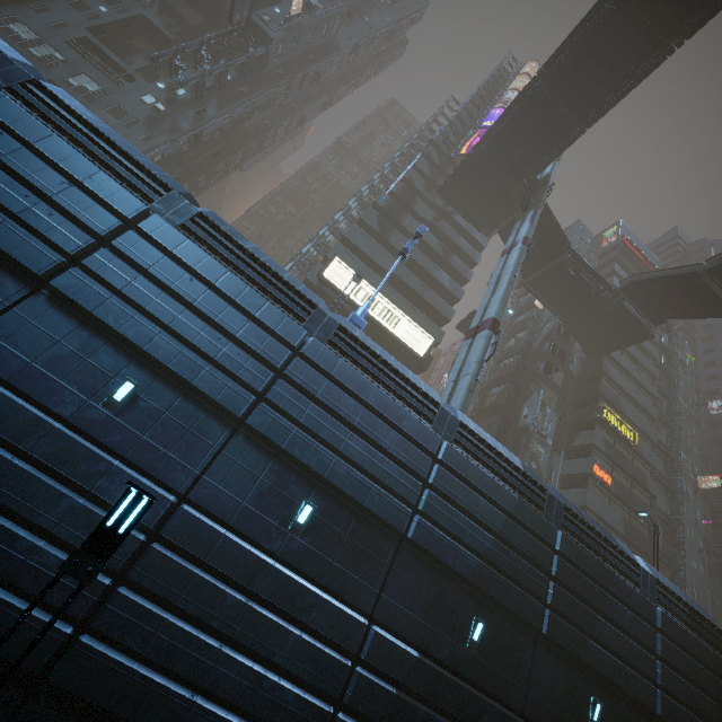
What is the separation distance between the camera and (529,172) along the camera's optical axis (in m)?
31.6

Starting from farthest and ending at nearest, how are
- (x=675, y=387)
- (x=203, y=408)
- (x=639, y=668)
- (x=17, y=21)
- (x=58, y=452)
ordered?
(x=675, y=387)
(x=17, y=21)
(x=639, y=668)
(x=203, y=408)
(x=58, y=452)

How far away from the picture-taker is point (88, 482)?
802 cm

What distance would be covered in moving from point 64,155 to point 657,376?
54000mm

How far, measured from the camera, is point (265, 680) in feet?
27.0

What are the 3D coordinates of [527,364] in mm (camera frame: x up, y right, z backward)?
(-413, 17386, -37719)

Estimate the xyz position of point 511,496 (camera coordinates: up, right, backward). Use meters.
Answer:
(-5.03, 5.58, -13.37)

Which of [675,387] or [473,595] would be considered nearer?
[473,595]

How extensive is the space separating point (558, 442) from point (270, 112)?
160 ft

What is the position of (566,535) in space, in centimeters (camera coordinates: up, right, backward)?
(-706, 835, -1463)

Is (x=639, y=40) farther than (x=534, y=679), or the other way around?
(x=639, y=40)

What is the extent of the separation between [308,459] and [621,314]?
118ft

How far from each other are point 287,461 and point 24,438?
5874mm

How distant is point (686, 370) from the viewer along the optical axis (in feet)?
174

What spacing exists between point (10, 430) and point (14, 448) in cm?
39

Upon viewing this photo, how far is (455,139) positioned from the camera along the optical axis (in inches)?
1726

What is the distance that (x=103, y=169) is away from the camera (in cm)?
1106

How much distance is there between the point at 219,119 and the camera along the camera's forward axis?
32.1m

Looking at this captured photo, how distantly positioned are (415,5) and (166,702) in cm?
8302

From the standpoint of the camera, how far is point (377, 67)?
60.6m

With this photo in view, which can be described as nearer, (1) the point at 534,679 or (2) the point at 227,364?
(2) the point at 227,364

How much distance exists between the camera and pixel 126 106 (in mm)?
28000

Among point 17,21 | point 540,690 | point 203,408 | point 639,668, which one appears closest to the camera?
point 203,408
